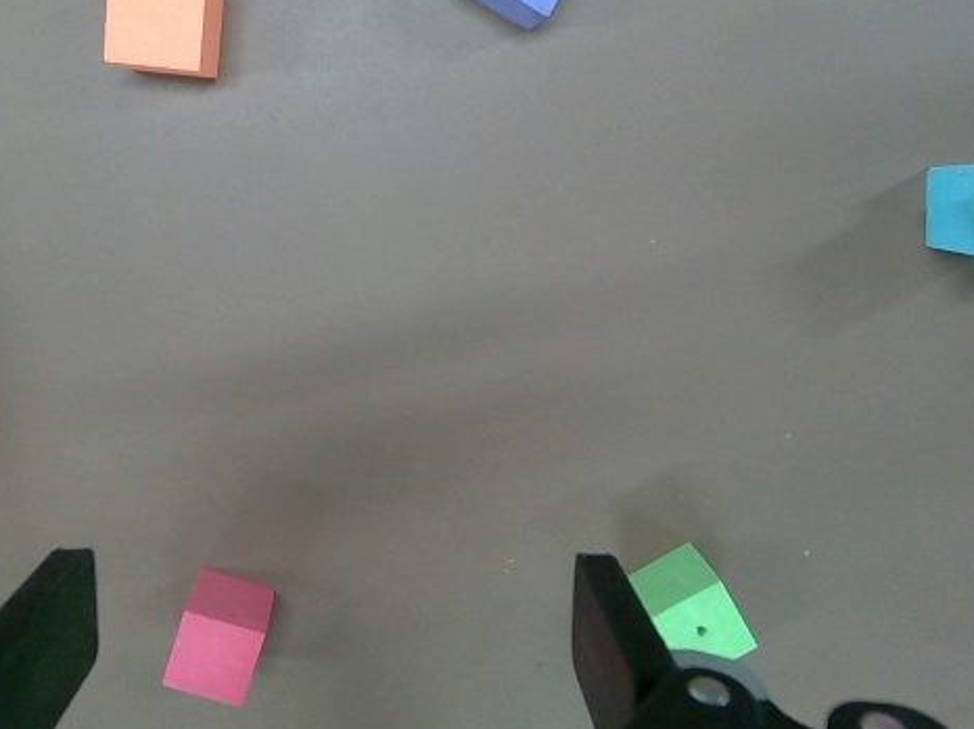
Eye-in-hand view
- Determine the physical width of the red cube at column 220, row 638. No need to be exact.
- Best guess: 6 cm.
